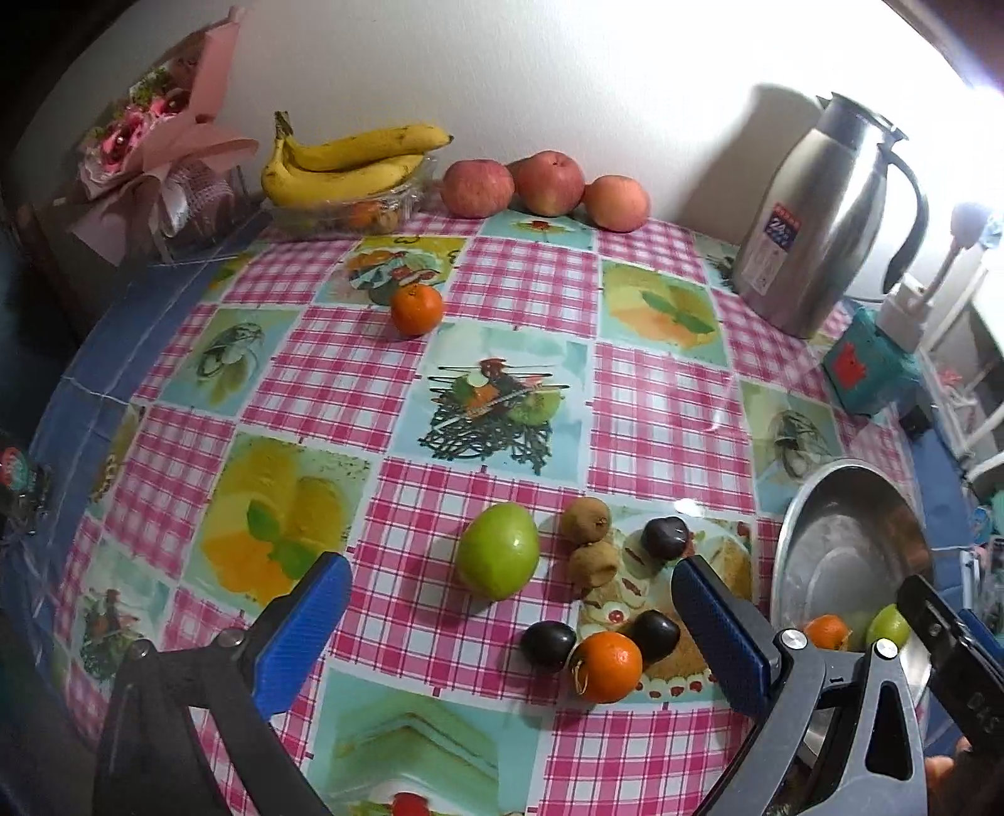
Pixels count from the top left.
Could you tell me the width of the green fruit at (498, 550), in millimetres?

46

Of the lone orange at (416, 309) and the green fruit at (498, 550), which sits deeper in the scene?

lone orange

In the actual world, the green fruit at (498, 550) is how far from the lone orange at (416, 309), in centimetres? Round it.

18

